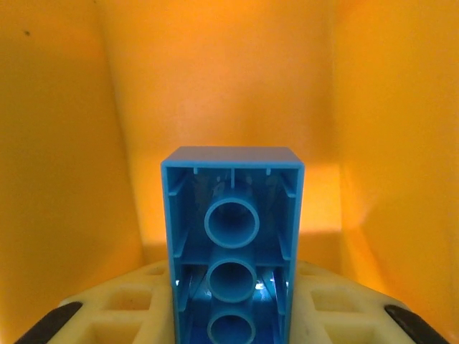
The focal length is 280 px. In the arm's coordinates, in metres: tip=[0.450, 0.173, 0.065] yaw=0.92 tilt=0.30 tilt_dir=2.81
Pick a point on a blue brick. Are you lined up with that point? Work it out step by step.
Blue brick: pixel (232, 215)
Where the gripper would land: (232, 272)
Gap right in the picture ≈ 0.001 m
Gap up in the picture ≈ 0.022 m
Picture right, in the arm's axes = (cos(yaw), sin(yaw)) = (cos(0.92), sin(0.92)) = (0.606, 0.796)
Picture up, in the arm's axes = (-sin(yaw), cos(yaw)) = (-0.796, 0.606)
Move = gap right × picture right + gap up × picture up = 0.001 × (0.606, 0.796) + 0.022 × (-0.796, 0.606) = (-0.017, 0.014) m
Target = tip + move = (0.450, 0.173) + (-0.017, 0.014) = (0.433, 0.187) m
Length of the move = √((-0.017)² + 0.014²) = 0.022 m
Lined up (within 0.02 m)? 0.022 ≥ 0.02, so no
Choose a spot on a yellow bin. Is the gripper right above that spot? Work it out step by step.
Yellow bin: pixel (57, 129)
Where the gripper would land: (232, 272)
Gap right in the picture ≈ -0.054 m
Gap up in the picture ≈ 0.047 m
Picture right, in the arm's axes = (cos(yaw), sin(yaw)) = (cos(0.92), sin(0.92)) = (0.606, 0.796)
Picture up, in the arm's axes = (-sin(yaw), cos(yaw)) = (-0.796, 0.606)
Move = gap right × picture right + gap up × picture up = -0.054 × (0.606, 0.796) + 0.047 × (-0.796, 0.606) = (-0.070, -0.015) m
Target = tip + move = (0.450, 0.173) + (-0.070, -0.015) = (0.380, 0.158) m
Length of the move = √((-0.070)² + (-0.015)²) = 0.072 m
Lined up (within 0.02 m)? 0.072 ≥ 0.02, so no
